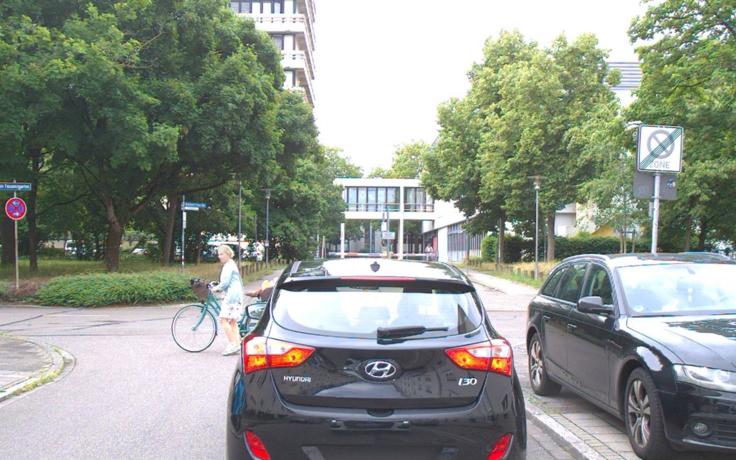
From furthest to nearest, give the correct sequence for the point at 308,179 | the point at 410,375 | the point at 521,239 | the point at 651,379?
1. the point at 308,179
2. the point at 521,239
3. the point at 651,379
4. the point at 410,375

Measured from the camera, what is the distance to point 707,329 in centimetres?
590

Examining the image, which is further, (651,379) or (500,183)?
(500,183)

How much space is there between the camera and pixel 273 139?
99.6 feet

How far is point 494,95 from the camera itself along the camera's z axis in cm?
4943

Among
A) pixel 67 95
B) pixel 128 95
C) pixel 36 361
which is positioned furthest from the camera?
pixel 67 95

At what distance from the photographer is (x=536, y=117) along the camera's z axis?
142 feet

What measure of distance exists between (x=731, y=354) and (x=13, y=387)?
7.71m

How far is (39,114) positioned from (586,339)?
26.0 metres

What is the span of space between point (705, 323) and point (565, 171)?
37.0m

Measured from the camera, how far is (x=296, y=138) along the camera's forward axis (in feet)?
115

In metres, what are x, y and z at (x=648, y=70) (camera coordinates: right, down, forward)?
(8.69, -4.69, 25.75)

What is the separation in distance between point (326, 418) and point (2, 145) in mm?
29594

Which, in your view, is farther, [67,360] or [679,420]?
[67,360]

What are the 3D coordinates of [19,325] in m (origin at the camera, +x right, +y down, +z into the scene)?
(-7.31, 1.92, 17.07)

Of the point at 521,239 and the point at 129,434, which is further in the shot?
the point at 521,239

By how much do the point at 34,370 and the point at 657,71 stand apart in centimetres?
2343

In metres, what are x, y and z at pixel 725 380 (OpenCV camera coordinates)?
(2.34, 0.94, 5.40)

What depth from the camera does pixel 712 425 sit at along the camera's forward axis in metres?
5.43

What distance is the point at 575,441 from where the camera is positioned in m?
6.56

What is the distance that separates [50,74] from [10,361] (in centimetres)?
1239

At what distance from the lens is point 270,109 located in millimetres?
30899

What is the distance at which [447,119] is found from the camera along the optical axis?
4893cm
